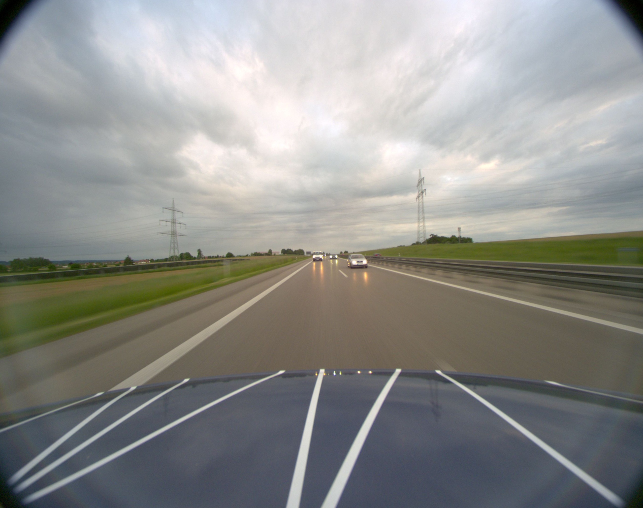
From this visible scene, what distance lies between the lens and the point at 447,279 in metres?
12.6

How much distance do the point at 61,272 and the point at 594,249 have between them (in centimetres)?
10759

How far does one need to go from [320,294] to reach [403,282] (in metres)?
4.85

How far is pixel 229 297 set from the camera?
9364 mm

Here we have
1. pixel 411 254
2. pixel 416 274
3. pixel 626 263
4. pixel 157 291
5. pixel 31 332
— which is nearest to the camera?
pixel 31 332

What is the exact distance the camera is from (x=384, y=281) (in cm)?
1236

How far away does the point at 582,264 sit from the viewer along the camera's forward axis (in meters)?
19.3

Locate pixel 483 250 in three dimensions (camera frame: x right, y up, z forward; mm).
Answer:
(29749, 1122, 41777)

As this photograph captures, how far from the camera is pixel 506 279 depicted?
27.3 ft

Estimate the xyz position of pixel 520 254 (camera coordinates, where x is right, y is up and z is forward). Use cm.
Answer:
(2637, 34, 3018)

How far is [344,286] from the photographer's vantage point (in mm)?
11098

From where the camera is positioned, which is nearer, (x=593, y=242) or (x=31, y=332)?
(x=31, y=332)

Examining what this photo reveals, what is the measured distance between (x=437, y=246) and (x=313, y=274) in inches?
2054

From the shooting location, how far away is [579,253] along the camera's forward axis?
2313 centimetres

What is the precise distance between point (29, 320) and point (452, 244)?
69.5 m

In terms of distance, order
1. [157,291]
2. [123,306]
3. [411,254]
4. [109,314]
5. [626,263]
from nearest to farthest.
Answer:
[109,314], [123,306], [157,291], [626,263], [411,254]

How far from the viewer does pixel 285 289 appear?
1094cm

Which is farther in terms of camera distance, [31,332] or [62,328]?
[62,328]

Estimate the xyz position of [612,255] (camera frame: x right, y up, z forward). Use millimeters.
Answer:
(27526, 83, 21419)

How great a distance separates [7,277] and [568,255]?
11283cm

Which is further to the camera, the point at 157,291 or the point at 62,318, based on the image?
the point at 157,291

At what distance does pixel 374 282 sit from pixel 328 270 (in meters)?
9.36

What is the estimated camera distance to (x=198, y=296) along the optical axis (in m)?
9.71
